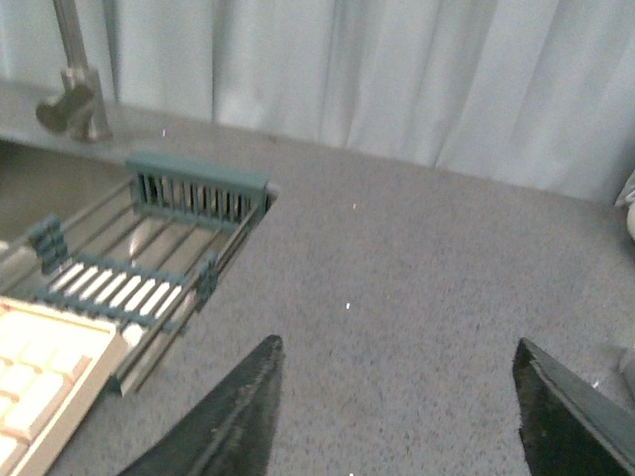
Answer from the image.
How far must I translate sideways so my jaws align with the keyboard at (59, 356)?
Approximately 18.8 cm to the left.
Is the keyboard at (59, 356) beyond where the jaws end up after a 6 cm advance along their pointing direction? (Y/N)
Y.
